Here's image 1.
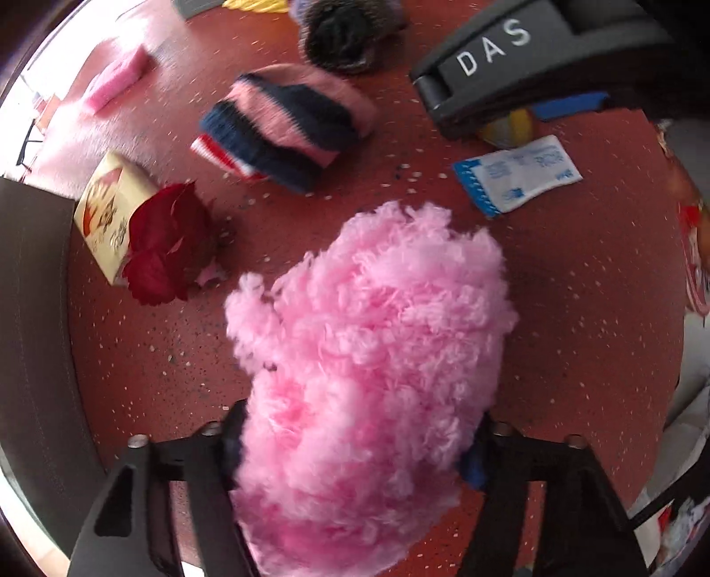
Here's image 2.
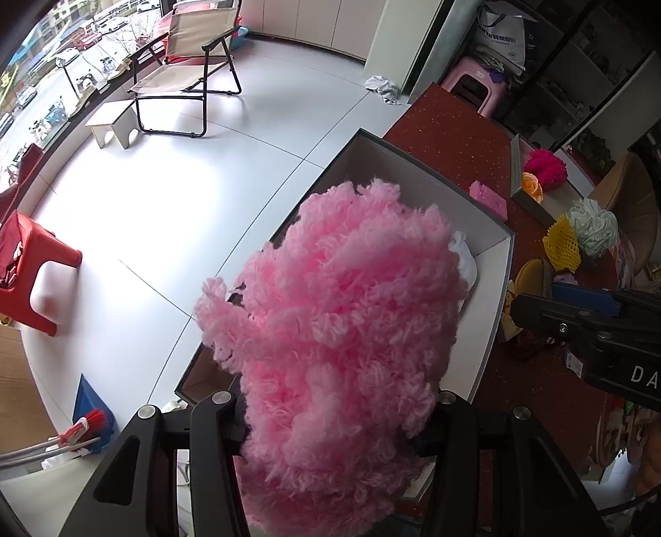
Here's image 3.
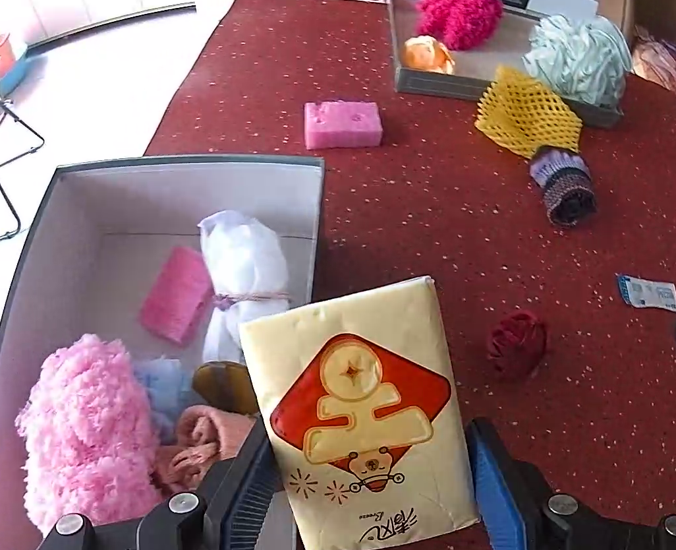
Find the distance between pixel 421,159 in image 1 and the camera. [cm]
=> around 11.1 cm
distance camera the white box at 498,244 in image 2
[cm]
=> around 25.6 cm
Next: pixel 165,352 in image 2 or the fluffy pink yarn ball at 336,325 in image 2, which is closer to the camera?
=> the fluffy pink yarn ball at 336,325 in image 2
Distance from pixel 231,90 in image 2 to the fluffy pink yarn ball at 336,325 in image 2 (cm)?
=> around 151.8 cm
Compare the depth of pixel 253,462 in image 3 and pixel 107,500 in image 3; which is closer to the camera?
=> pixel 253,462 in image 3
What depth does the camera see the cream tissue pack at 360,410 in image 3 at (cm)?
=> around 9.4 cm
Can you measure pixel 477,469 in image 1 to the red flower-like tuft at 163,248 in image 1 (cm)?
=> around 13.9 cm
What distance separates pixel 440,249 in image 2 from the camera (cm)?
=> around 7.6 cm
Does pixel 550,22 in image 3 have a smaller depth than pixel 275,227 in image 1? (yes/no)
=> no
